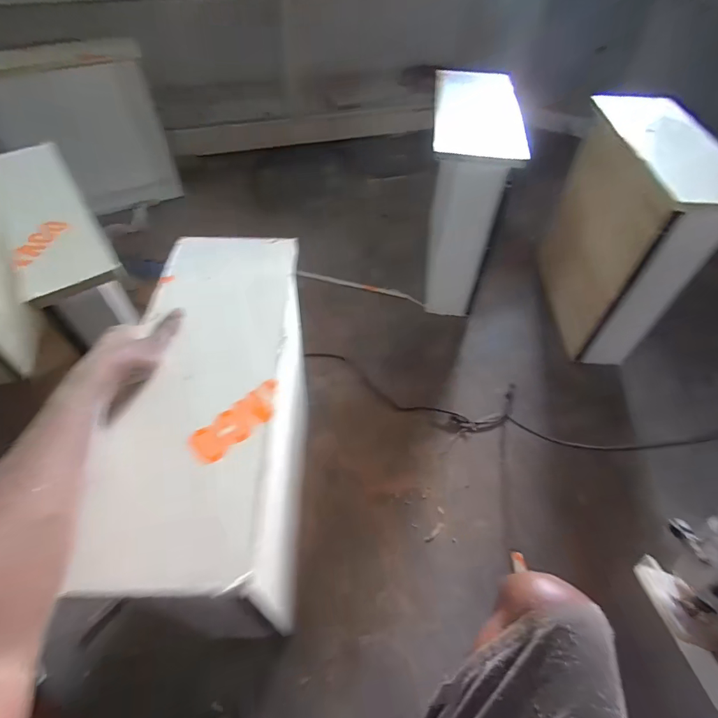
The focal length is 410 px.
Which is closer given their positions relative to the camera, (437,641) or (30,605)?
(30,605)

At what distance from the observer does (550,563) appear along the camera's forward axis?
0.77 m

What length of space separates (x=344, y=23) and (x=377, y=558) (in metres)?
2.38

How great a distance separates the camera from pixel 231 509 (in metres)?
0.38

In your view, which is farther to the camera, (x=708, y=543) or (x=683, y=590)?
(x=683, y=590)

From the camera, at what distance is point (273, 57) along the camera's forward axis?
208.0 cm

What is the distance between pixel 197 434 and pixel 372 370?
682 millimetres

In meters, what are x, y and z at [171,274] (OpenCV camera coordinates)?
(-0.259, -0.117, 0.563)

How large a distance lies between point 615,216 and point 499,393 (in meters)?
0.47

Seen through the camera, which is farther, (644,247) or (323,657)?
(644,247)

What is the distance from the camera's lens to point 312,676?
26.20 inches

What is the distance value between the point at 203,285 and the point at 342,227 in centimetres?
77.0

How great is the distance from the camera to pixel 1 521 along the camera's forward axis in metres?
0.27

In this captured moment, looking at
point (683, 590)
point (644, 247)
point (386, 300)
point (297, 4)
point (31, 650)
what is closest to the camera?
point (31, 650)

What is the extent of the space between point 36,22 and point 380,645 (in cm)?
254.3

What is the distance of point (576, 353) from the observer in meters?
1.06

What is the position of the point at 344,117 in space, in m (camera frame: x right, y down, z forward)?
(-0.081, -1.367, 2.306)

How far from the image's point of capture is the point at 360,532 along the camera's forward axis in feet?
2.62

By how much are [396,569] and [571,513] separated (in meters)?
0.36

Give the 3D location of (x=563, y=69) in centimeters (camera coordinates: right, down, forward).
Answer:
(89.0, -126.2, 177.4)

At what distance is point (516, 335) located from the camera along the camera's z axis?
3.357ft

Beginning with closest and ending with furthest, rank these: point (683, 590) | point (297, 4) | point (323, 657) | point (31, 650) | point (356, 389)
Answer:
point (31, 650) → point (683, 590) → point (323, 657) → point (356, 389) → point (297, 4)

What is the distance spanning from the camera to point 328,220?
123.7 cm
